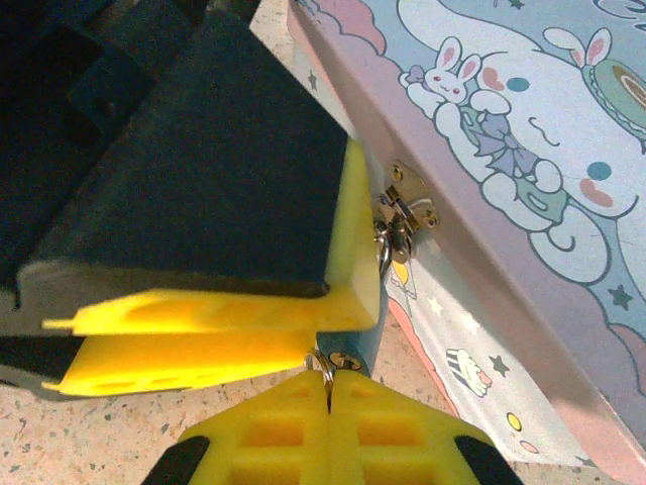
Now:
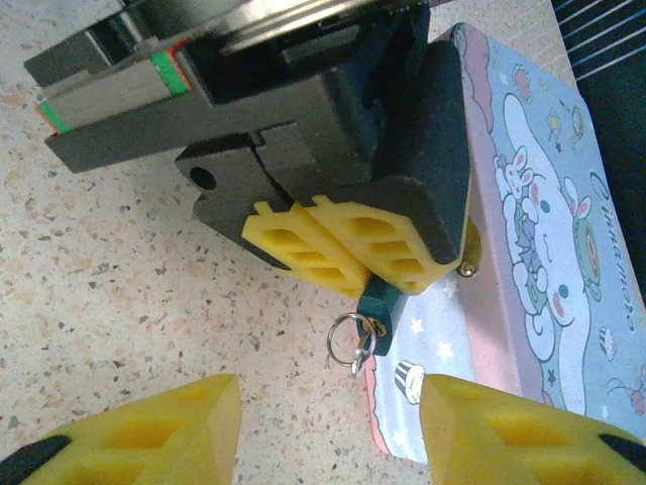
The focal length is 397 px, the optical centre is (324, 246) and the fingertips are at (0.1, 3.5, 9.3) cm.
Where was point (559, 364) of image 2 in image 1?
[630, 272]
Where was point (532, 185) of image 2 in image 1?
[483, 72]
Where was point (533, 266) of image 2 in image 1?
[522, 167]
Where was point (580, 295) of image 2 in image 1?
[639, 159]
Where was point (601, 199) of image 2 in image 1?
[630, 18]
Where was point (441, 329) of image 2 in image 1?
[453, 300]
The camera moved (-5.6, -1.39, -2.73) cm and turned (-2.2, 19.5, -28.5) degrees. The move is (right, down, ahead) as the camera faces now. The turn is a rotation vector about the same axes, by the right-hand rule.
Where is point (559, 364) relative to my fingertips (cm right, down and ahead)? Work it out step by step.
In image 1: (630, 272)
Lens distortion: small
Corrected for the turn = (630, 272) rotated by (2.2, -19.5, 28.5) degrees = (421, 344)
Disparity in x = 421 - 559 = -138 px
Pixels from centre = 421 - 324 = 97 px
Depth = (focal length * move right - pixels from centre * move ahead) / disparity = (397 * (-5.6) - 97 * (-2.73)) / (-138) = (-2223.2 - (-264.81)) / (-138) = -1958.39 / (-138) = 14.2 cm
Right of the camera = (x - centre x) * depth / focal length = (559 - 324) * 14.2 / 397 = 8.4 cm
Down from the camera = (y - centre y) * depth / focal length = (364 - 246) * 14.2 / 397 = 4.2 cm
Offset = (right, down, depth) - fingertips = (8.4, 4.2, 14.2) - (0.1, 3.5, 9.3) = (8.3, 0.7, 4.9) cm
Between the fingers? no
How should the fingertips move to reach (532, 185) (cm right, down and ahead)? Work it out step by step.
In image 1: (483, 72)
Lens distortion: small
Corrected for the turn = (483, 72) rotated by (2.2, -19.5, 28.5) degrees = (406, 130)
Disparity in x = 406 - 532 = -126 px
Pixels from centre = 406 - 324 = 82 px
Depth = (focal length * move right - pixels from centre * move ahead) / disparity = (397 * (-5.6) - 82 * (-2.73)) / (-126) = (-2223.2 - (-223.86)) / (-126) = -1999.34 / (-126) = 15.9 cm
Right of the camera = (x - centre x) * depth / focal length = (532 - 324) * 15.9 / 397 = 8.3 cm
Down from the camera = (y - centre y) * depth / focal length = (185 - 246) * 15.9 / 397 = -2.4 cm
Offset = (right, down, depth) - fingertips = (8.3, -2.4, 15.9) - (0.1, 3.5, 9.3) = (8.2, -5.9, 6.6) cm
Between the fingers? no
